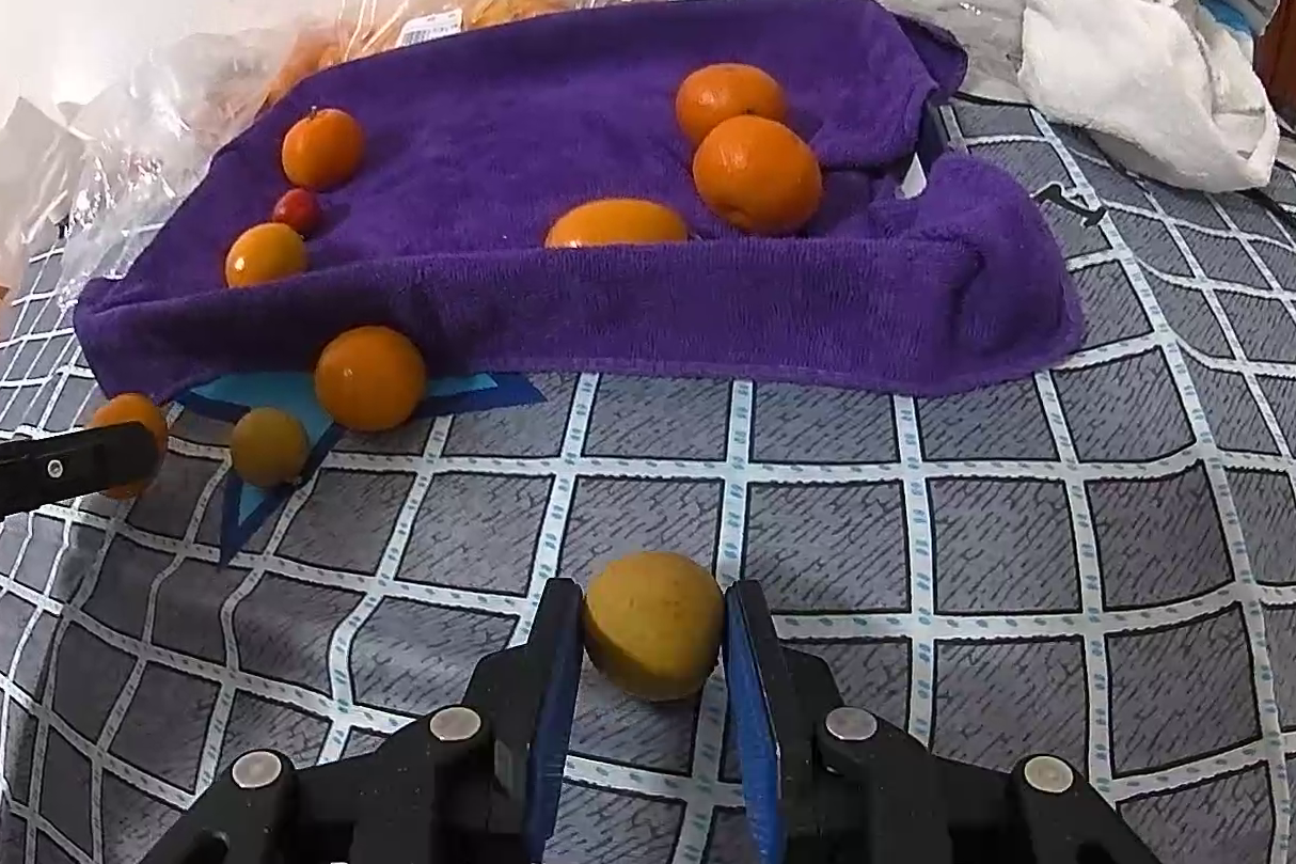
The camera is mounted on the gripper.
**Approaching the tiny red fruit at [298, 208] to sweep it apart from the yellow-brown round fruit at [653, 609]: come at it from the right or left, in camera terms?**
right

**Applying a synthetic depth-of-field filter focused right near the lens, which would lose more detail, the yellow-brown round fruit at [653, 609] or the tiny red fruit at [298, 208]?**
the tiny red fruit

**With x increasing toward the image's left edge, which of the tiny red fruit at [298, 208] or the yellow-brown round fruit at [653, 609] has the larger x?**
the tiny red fruit

